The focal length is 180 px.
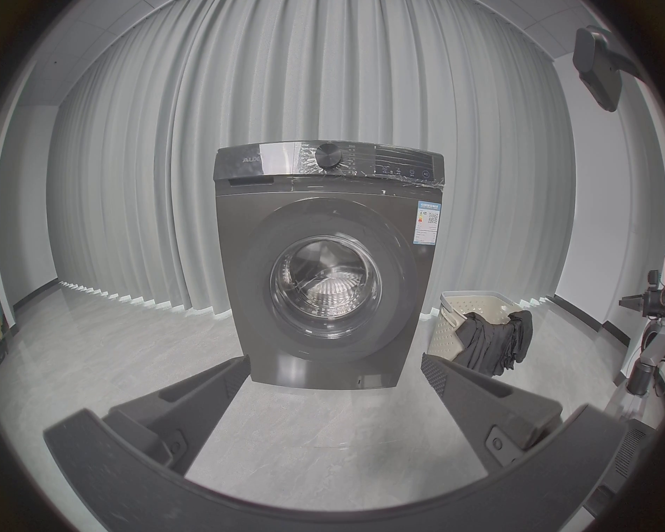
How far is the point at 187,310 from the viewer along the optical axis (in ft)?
3.52

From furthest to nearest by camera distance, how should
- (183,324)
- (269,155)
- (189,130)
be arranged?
(183,324)
(189,130)
(269,155)

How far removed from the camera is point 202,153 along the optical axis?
789mm

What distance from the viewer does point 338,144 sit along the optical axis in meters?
0.38

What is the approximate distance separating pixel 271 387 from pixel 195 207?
1.04 meters

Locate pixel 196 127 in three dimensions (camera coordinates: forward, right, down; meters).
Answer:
(0.718, -0.761, -0.779)

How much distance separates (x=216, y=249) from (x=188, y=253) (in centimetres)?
20.7

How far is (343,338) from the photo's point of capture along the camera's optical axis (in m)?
0.54

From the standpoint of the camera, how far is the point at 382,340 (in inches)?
19.73

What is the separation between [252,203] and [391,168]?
1.142 ft

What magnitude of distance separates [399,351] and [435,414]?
0.32 m

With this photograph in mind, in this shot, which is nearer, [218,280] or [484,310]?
[484,310]

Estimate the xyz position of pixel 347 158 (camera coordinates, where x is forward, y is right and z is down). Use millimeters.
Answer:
(386, 34, -249)

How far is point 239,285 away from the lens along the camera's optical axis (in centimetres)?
46.1

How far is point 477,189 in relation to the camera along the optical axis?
893 mm

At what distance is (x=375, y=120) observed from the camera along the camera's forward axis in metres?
0.78

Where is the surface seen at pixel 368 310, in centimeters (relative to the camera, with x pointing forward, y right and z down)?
(52.1, 10.5, 12.9)

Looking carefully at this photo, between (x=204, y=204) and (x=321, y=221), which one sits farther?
(x=204, y=204)

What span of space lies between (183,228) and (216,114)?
0.70 m

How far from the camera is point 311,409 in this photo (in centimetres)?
57.4

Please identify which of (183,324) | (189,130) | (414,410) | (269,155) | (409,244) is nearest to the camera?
(269,155)

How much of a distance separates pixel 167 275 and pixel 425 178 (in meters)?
1.52

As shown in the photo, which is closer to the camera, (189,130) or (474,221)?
(189,130)
